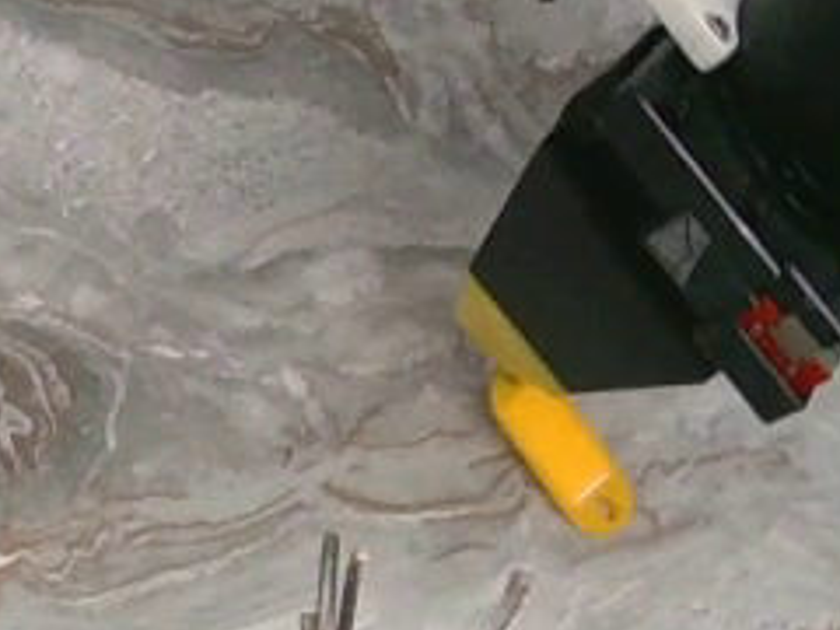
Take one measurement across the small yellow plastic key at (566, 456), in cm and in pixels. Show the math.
True size ≈ 4.7 cm
Endpoints: (507, 375), (621, 531)
Apparent size = √((621 − 507)² + (531 − 375)²) = 193 px
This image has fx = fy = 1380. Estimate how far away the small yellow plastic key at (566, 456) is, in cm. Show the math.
Distance from the camera = focal length × true size ÷ apparent size = 1380 × 4.7 ÷ 193 = 33.6 cm
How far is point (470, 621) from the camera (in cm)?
30.8
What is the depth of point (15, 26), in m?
0.366
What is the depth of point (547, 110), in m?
0.421
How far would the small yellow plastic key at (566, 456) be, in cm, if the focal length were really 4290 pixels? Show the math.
Distance from the camera = focal length × true size ÷ apparent size = 4290 × 4.7 ÷ 193 = 104.5 cm
